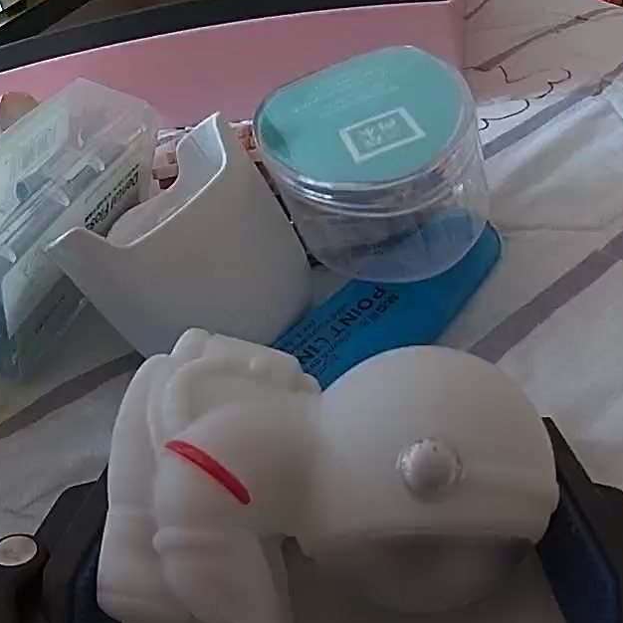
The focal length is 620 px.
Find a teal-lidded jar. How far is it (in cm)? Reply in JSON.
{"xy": [370, 147], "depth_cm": 12.7}
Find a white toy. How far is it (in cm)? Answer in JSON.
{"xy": [414, 475], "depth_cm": 7.9}
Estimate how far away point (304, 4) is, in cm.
23.1
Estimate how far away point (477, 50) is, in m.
0.290
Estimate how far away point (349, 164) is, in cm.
12.5
